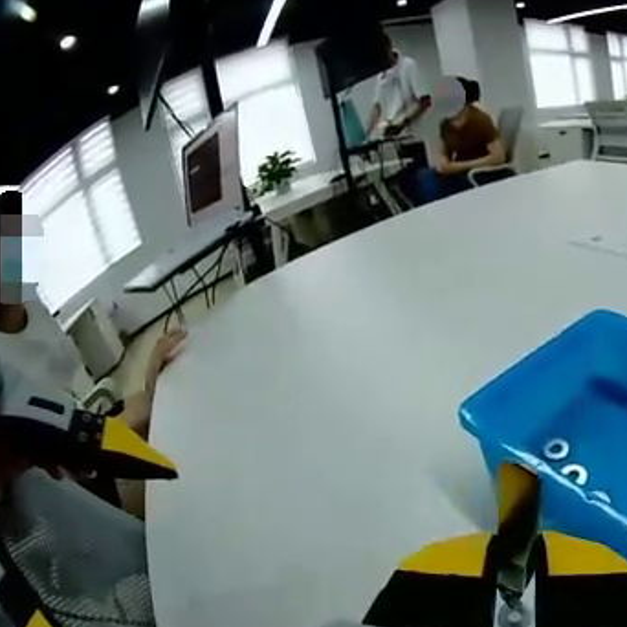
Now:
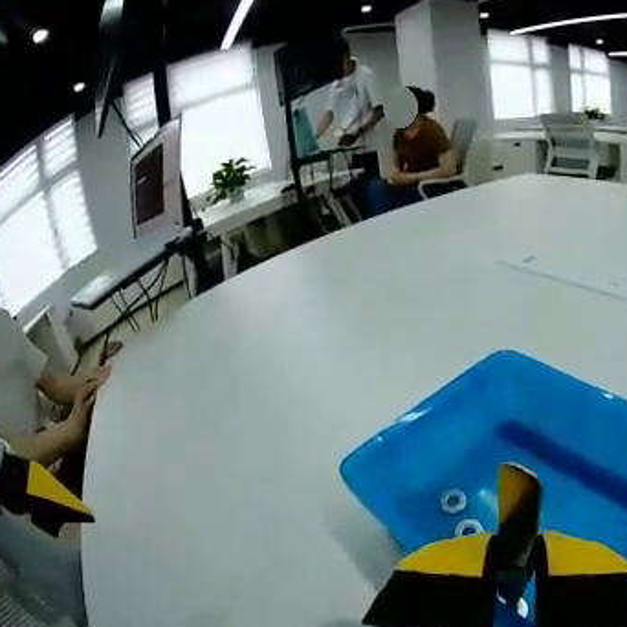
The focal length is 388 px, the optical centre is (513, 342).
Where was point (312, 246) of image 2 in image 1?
[373, 230]
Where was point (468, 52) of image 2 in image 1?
[507, 42]
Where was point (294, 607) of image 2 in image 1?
[393, 560]
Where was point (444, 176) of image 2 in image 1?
[494, 164]
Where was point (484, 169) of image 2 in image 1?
[531, 158]
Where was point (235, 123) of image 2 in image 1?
[277, 117]
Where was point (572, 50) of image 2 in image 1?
[611, 38]
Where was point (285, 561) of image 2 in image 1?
[382, 516]
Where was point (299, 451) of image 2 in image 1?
[391, 413]
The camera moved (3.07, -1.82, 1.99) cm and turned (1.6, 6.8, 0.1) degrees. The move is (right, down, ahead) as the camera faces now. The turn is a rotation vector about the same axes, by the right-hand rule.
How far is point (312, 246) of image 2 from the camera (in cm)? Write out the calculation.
Match in image 1: (373, 230)
Lens distortion: too large to triangulate
Depth by eye ~ 65.2 cm
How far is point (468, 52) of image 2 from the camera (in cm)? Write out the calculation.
Match in image 1: (507, 42)
Lens distortion: too large to triangulate
Depth by eye ~ 342.9 cm
